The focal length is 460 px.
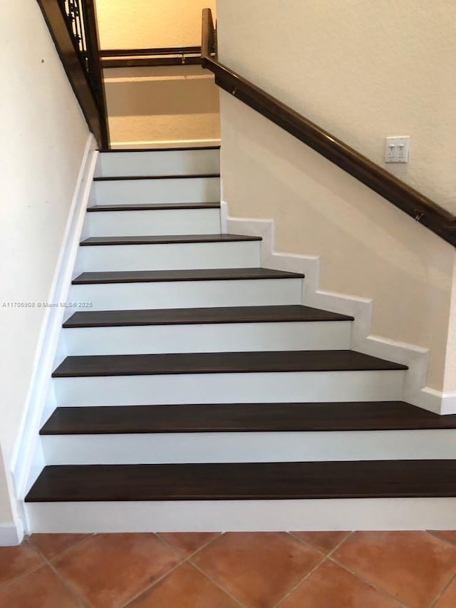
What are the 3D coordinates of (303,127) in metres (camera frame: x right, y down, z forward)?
(0.32, -0.74, 1.93)

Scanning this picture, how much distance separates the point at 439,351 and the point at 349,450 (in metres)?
0.51

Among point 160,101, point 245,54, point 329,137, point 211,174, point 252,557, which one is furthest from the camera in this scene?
point 160,101

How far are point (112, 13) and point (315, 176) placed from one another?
8.78 feet

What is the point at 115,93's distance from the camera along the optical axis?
3.75m

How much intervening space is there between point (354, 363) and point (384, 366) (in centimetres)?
12

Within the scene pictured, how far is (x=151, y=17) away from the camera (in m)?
3.65

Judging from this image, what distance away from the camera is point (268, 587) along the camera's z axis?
1407 mm

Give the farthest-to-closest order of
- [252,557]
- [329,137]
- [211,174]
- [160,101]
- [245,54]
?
[160,101]
[211,174]
[245,54]
[329,137]
[252,557]

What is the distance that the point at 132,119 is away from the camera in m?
3.77

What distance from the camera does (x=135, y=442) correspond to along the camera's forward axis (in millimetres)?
1732

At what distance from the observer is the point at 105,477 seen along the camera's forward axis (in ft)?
5.51

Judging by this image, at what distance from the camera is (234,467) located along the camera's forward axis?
172 cm

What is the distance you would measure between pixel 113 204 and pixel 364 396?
1825 millimetres

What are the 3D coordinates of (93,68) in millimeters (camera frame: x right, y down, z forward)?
(-835, -1461, 2857)

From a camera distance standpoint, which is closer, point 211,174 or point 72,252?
point 72,252

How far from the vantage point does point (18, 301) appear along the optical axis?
5.44ft

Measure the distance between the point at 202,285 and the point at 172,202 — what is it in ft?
2.69

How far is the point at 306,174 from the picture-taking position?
2.11 m

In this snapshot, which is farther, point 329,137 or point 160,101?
point 160,101

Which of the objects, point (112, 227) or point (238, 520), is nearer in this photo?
point (238, 520)

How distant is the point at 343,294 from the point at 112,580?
1.42 m

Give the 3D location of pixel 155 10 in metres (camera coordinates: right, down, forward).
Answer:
(-0.57, -2.32, 3.64)
